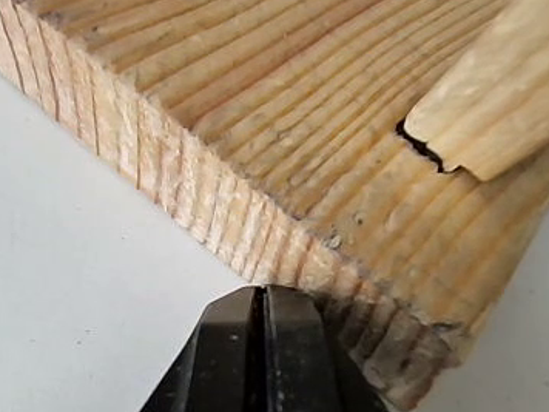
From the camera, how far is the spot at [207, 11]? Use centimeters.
12.0 centimeters, roughly.

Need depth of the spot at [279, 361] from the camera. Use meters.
About 0.067 meters from the camera.

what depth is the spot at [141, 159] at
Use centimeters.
It's about 11.1 centimeters away.

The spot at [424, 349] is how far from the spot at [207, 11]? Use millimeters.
Roughly 92 millimeters.

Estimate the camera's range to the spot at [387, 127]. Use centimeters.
Roughly 10.7 centimeters.

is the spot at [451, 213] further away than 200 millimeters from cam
Nope

